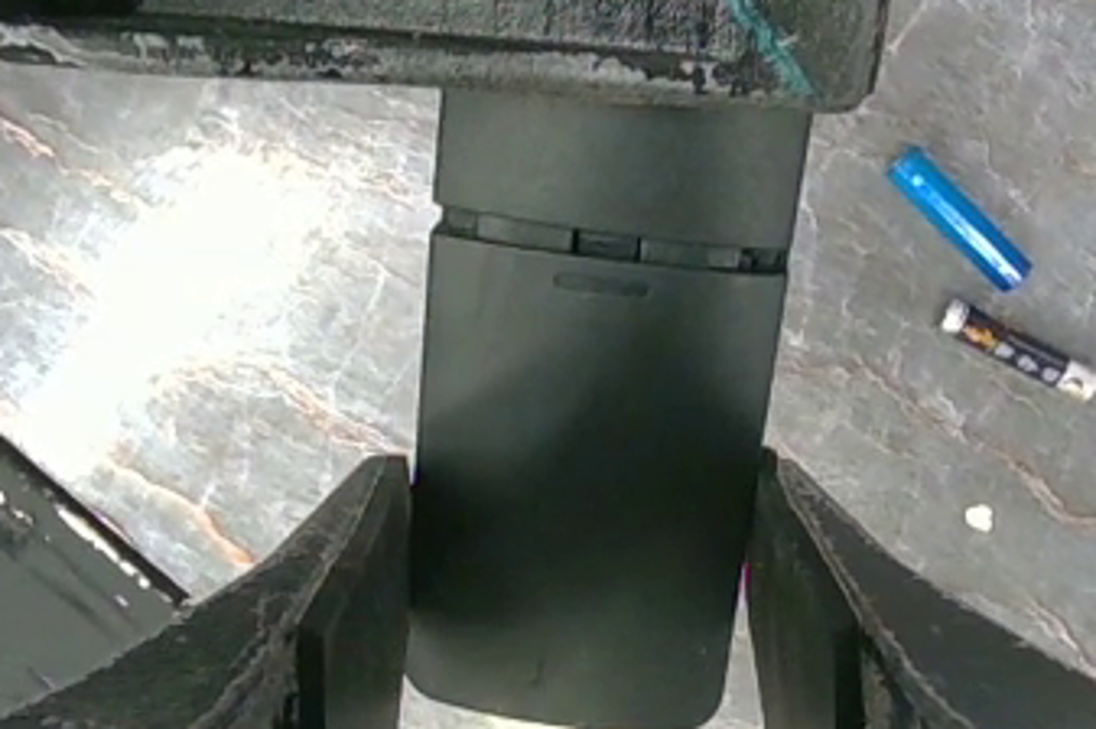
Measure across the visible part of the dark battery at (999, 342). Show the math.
Physical size ≈ 4.3 cm
Endpoints: (943, 314), (1094, 389)
Size in the image = √((1094 − 943)² + (389 − 314)²) = 169 px
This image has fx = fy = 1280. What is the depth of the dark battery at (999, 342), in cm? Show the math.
Distance = focal length × physical size / size in the image = 1280 × 4.3 / 169 = 32.6 cm
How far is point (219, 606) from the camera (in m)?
0.100
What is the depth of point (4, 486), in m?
0.329
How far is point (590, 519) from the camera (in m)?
0.140
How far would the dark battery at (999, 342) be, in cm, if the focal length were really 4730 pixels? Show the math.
Distance = focal length × physical size / size in the image = 4730 × 4.3 / 169 = 120.3 cm
